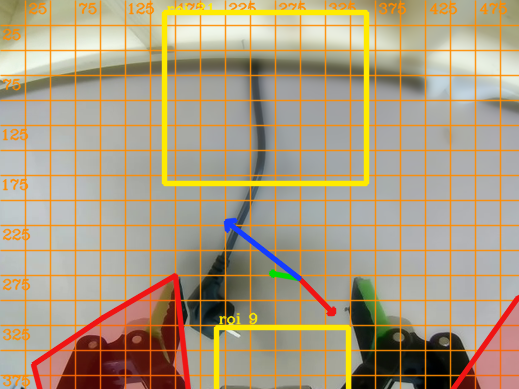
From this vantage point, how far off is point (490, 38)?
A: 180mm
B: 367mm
A

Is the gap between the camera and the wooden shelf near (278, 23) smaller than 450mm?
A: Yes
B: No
A

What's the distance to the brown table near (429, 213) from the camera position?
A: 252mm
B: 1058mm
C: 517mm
A

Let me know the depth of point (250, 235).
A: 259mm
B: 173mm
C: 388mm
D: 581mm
A

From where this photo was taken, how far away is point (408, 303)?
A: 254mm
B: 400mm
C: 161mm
A

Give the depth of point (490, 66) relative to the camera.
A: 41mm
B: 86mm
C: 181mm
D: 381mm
C

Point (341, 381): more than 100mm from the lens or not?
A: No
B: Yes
B

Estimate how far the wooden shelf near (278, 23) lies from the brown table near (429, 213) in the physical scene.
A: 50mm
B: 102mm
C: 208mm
C

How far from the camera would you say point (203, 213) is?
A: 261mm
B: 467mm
A

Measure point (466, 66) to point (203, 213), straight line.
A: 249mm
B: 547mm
A

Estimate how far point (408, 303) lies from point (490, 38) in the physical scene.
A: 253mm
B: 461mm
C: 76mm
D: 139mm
A

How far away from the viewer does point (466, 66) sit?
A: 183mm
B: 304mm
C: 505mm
A

